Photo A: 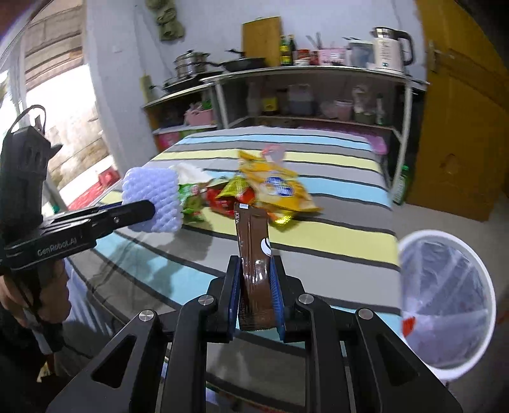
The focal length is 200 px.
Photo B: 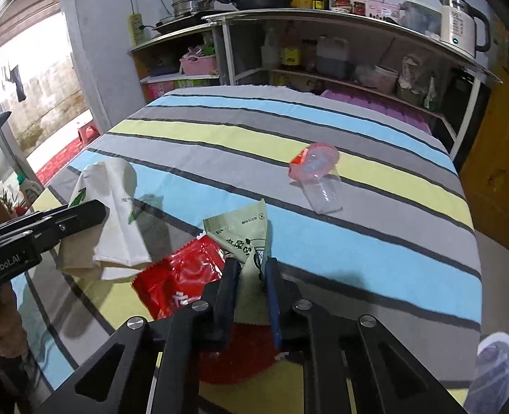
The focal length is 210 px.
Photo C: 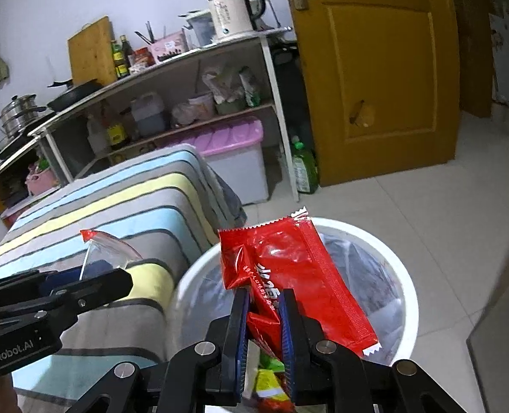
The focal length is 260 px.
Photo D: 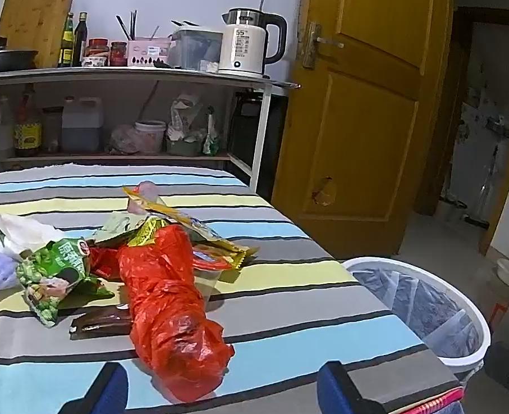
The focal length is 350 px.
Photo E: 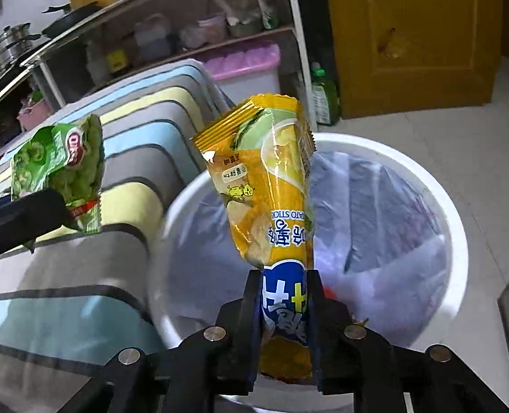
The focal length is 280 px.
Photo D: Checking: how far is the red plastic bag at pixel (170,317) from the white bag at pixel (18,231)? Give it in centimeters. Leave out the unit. 21.2
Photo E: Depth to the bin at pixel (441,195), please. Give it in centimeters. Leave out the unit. 17.9
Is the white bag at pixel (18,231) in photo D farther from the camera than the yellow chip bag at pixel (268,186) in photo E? yes
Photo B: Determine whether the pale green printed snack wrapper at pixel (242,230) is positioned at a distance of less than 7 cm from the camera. no
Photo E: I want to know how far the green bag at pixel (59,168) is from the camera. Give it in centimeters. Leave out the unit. 10.4
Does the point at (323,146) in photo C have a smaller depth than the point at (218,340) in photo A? no
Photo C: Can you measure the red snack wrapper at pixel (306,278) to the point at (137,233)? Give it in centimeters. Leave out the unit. 23.8
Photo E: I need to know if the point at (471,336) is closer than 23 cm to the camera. no
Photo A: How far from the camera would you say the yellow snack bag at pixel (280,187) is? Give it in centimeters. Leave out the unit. 24.2
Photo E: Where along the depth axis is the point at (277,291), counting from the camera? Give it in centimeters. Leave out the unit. 9.4
